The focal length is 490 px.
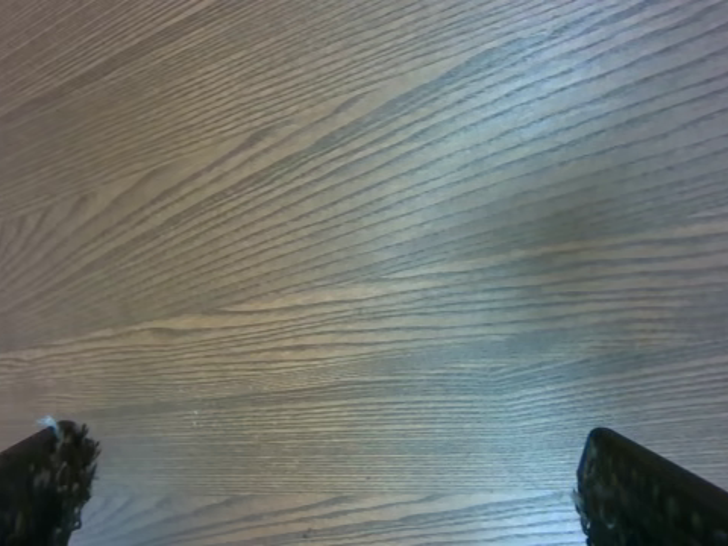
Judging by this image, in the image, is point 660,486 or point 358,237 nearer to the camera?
point 660,486

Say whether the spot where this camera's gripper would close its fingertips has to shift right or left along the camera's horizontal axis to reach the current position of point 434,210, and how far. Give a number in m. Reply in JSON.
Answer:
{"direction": "right", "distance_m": 0.049}

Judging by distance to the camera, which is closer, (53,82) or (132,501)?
(53,82)

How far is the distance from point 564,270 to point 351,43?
195 mm

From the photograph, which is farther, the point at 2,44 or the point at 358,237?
the point at 2,44

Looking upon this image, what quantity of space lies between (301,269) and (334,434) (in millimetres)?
130

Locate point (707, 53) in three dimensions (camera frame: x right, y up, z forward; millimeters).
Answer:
(176, 113, 257)

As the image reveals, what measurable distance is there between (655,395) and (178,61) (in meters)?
0.391

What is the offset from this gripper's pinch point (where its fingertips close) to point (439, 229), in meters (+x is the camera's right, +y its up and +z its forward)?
(0.052, 0.062, 0.225)

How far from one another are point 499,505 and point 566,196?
214 millimetres

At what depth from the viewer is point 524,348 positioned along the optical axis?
1.040 ft

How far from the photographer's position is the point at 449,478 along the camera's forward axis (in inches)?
13.86

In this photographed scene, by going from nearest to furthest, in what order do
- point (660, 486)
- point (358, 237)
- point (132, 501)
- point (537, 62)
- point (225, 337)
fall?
point (660, 486) < point (537, 62) < point (358, 237) < point (225, 337) < point (132, 501)

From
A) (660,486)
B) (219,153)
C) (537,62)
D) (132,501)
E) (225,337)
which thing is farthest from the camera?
(132,501)

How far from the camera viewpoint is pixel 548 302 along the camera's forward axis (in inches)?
12.07

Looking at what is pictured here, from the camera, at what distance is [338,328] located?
35.7cm

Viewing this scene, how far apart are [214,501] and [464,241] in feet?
1.046

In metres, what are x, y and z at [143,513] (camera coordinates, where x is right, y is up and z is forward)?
(-0.214, -0.233, 0.465)

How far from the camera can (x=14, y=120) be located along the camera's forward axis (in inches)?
16.57

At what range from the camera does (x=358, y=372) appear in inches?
14.14

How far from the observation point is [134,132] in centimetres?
38.2

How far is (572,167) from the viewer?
28.7cm

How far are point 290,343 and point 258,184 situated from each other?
0.121m

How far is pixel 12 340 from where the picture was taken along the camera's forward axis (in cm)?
47.9

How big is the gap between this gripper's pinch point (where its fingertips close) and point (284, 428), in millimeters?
315

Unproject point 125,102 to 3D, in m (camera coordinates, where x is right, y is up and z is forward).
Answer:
(-0.189, 0.135, 0.379)

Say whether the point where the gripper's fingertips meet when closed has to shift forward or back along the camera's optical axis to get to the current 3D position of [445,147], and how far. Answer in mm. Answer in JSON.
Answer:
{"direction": "forward", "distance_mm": 213}
